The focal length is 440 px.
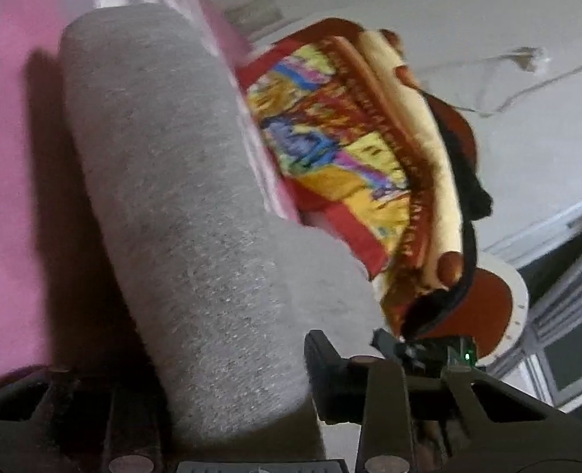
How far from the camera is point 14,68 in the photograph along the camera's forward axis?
5.06 inches

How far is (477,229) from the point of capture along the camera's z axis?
1375 millimetres

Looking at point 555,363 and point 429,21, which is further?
point 429,21

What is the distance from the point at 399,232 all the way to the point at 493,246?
676mm

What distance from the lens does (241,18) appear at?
1.631m

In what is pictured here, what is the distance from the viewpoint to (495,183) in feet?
4.559

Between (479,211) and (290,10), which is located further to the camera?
(290,10)

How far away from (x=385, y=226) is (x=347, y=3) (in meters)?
1.281

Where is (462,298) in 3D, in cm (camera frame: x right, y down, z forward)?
(37.6, 13.6, 90.5)

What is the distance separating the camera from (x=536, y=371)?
1222mm

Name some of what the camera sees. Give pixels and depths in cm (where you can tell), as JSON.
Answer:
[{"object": "colorful blanket", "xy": [352, 147], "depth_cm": 89.4}, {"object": "gray pants", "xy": [190, 205]}]

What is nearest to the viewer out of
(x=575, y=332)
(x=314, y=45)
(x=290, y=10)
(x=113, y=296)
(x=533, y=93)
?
(x=113, y=296)

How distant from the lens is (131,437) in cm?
6.7

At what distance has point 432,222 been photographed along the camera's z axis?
33.80 inches

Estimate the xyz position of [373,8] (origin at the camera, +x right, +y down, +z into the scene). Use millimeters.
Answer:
(361, -954, 1645)

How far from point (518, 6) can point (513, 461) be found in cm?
199.9

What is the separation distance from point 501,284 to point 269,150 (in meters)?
0.873

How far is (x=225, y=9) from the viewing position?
5.974 feet
